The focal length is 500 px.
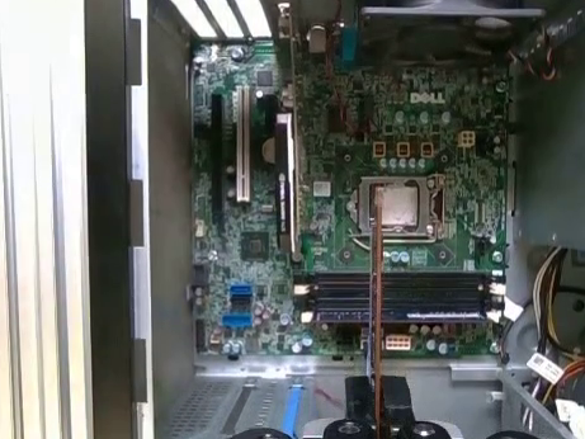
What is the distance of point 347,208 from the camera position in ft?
1.277

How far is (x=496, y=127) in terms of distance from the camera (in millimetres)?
380

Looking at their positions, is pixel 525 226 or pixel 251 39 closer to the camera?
pixel 525 226

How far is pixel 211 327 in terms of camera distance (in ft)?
1.314

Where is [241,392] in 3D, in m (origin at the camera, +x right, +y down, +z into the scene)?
(-0.037, 0.128, 0.369)

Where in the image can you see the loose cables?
[546, 364]

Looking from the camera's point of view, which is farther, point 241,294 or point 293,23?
point 241,294

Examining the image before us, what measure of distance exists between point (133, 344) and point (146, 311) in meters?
0.017

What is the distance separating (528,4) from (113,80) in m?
0.207

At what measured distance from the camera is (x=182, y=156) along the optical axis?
1.251 feet

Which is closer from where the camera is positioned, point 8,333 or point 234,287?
point 234,287

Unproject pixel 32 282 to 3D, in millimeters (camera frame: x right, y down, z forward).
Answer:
(-213, 52, 426)

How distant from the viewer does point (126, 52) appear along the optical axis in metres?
0.245

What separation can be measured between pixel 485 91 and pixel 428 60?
0.268 feet

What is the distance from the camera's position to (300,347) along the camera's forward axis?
1.295 ft

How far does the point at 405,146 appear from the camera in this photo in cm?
38.1

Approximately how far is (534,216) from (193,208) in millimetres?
256

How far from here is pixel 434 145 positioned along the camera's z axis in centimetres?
38.4
